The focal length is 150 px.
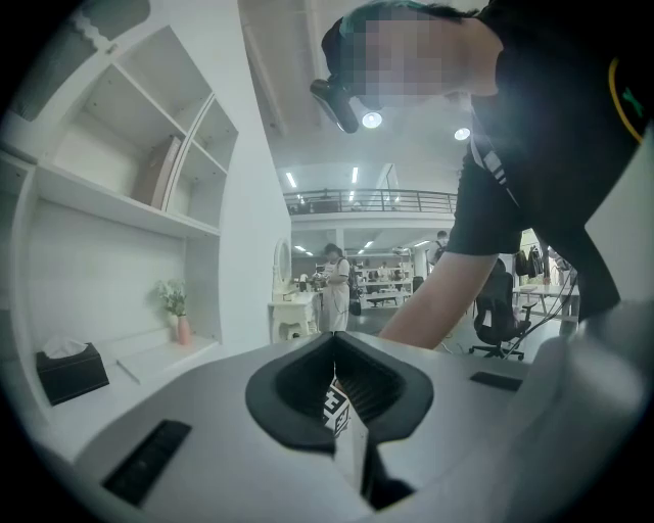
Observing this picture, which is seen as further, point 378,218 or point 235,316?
point 378,218

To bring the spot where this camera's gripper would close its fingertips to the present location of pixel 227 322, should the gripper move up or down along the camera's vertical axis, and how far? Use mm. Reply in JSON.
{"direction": "down", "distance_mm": 412}

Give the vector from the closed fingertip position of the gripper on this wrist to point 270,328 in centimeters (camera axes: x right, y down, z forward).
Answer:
(-72.2, 82.1, 160.7)

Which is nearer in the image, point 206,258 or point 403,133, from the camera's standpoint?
point 206,258

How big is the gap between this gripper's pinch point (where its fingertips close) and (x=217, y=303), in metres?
0.750

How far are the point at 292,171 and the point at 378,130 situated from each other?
3060mm

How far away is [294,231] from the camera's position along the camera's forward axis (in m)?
4.742

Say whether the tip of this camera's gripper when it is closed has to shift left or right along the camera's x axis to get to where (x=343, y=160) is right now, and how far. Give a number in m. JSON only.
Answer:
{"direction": "right", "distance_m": 0.481}

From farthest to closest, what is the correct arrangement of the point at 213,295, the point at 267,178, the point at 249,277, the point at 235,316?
the point at 267,178
the point at 249,277
the point at 235,316
the point at 213,295

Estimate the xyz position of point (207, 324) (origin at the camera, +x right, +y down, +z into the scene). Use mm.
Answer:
(-591, 331, 606)

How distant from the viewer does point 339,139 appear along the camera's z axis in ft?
13.449

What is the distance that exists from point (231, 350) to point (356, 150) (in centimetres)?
551.1

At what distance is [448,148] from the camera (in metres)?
3.751

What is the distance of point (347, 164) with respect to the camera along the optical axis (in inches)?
181.59

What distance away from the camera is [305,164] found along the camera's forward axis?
15.152 feet

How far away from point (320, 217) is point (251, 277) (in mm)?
3579

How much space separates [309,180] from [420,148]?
389.6 centimetres

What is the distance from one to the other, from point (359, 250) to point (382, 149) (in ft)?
11.406

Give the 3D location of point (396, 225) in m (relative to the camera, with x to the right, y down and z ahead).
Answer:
(2.055, -0.961, 4.374)

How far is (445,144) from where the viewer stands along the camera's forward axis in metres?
3.677

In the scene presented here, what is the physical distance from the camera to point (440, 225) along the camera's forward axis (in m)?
4.167

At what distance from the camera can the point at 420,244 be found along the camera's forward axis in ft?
16.501

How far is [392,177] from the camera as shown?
4529 mm

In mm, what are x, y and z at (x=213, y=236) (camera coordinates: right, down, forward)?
(-558, -99, 639)

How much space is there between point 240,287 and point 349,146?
502.5 cm

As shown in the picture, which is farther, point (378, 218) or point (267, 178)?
point (378, 218)

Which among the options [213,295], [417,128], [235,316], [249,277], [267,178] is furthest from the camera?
[417,128]
